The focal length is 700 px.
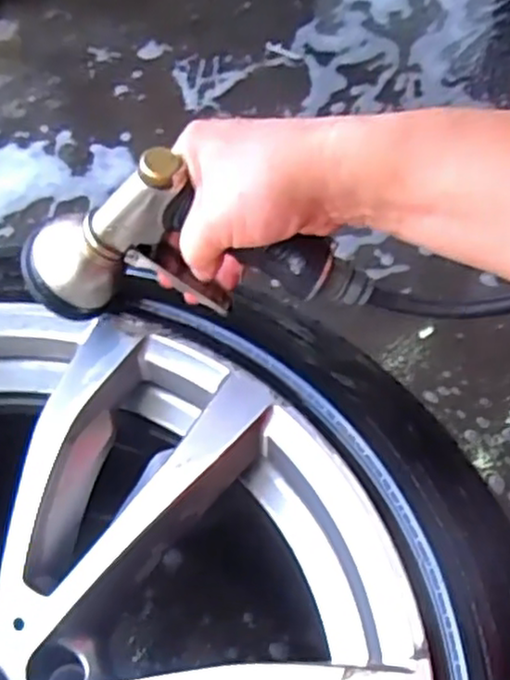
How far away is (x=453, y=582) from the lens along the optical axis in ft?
1.210

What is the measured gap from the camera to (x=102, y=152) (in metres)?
1.139

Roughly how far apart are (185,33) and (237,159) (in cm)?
104.4

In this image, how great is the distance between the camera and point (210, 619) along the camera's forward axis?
0.650 metres

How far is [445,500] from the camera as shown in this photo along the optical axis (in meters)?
0.405

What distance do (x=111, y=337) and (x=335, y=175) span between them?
0.196 meters

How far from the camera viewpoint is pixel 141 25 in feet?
4.534

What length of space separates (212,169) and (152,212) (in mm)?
46

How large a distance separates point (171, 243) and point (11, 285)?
0.138 m

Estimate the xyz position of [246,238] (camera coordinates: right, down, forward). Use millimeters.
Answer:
(-6, -48, 390)

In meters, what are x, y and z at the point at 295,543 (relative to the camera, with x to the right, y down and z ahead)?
(0.026, 0.133, 0.432)

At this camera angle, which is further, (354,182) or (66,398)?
(66,398)

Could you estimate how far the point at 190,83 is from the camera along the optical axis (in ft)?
4.147

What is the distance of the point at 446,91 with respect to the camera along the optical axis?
1.264 m

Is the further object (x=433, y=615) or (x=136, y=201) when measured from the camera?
(x=136, y=201)

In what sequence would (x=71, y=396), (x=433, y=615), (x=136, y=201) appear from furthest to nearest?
(x=71, y=396) → (x=136, y=201) → (x=433, y=615)

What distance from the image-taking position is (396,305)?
45.2 centimetres

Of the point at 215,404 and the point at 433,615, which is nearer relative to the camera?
the point at 433,615

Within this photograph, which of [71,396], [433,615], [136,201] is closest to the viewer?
[433,615]

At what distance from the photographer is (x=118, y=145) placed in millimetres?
1146

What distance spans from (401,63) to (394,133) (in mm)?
1012

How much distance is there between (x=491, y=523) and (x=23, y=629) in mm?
294

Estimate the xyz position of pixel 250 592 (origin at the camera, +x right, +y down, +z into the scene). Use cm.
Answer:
(-0.4, 25.7, 66.5)
